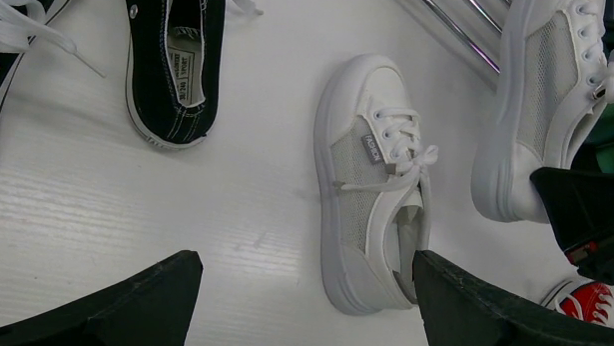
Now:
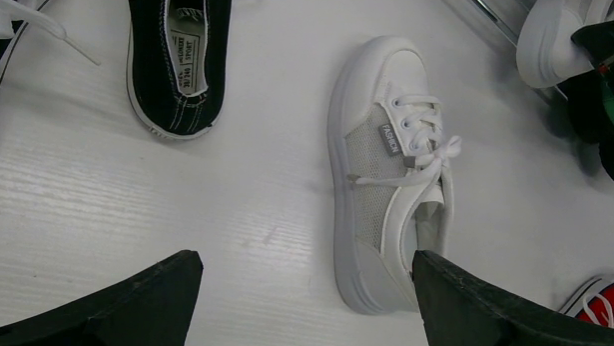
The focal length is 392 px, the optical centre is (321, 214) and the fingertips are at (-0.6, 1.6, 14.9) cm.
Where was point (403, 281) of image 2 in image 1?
[388, 281]
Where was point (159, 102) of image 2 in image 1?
[157, 113]
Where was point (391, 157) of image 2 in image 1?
[374, 165]
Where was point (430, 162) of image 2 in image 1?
[410, 169]
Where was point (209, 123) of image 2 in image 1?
[203, 133]
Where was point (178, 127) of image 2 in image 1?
[175, 136]
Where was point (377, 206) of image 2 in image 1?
[362, 210]
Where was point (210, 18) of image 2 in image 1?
[206, 36]
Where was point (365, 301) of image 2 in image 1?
[352, 302]
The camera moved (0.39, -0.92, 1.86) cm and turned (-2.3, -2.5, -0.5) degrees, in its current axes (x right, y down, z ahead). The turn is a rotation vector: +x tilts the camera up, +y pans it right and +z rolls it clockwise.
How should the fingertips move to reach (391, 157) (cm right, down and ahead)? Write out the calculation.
Match in image 1: (374, 165)
Lens distortion: small
With the camera's turn undone = (374, 165) rotated by (2.3, 2.5, 0.5) degrees = (392, 149)
Shift in y = 149 − 157 = -8 px, too small to triangulate
Depth ≈ 29.7 cm
Right of the camera = (x − centre x) × depth / focal length = (391 − 321) × 29.7 / 392 = 5.3 cm
Down from the camera = (y − centre y) × depth / focal length = (157 − 214) × 29.7 / 392 = -4.3 cm
From the fingertips = (right, down, depth) − fingertips = (5.3, -4.3, 29.7) − (-0.6, 1.6, 14.9) = (5.9, -5.9, 14.8) cm
Is that point where the fingertips would close? no
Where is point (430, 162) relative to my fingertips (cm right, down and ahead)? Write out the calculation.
Match in image 1: (410, 169)
Lens distortion: small
With the camera's turn undone = (410, 169) rotated by (2.3, 2.5, 0.5) degrees = (429, 153)
Shift in y = 153 − 162 = -9 px, too small to triangulate
Depth ≈ 28.4 cm
Right of the camera = (x − centre x) × depth / focal length = (430 − 321) × 28.4 / 392 = 7.9 cm
Down from the camera = (y − centre y) × depth / focal length = (162 − 214) × 28.4 / 392 = -3.8 cm
From the fingertips = (right, down, depth) − fingertips = (7.9, -3.8, 28.4) − (-0.6, 1.6, 14.9) = (8.5, -5.4, 13.5) cm
Is that point where the fingertips would close? no
